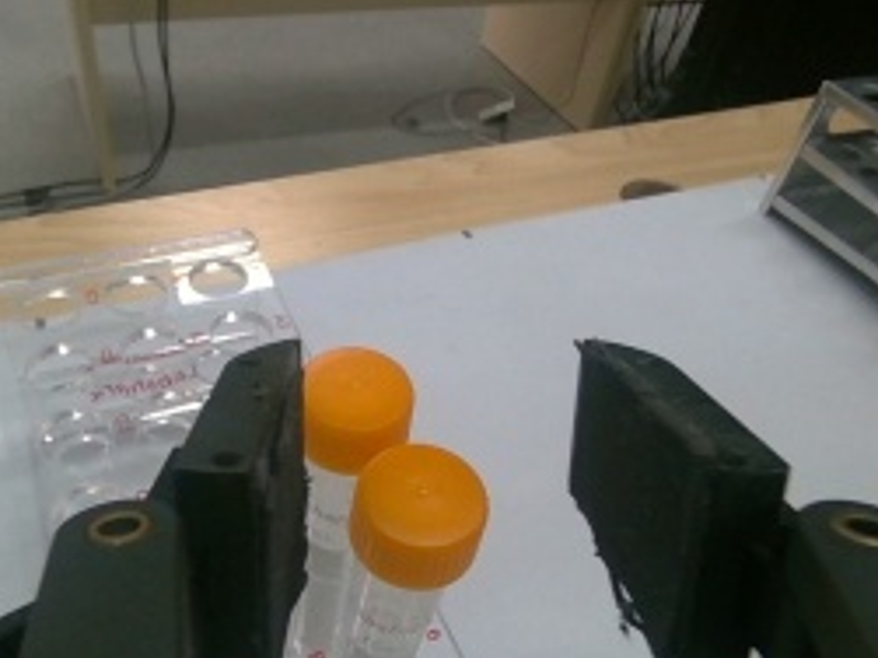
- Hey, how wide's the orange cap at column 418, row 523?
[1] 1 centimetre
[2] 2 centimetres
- [2] 2 centimetres
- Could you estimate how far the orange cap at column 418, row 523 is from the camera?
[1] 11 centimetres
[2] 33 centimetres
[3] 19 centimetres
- [1] 11 centimetres
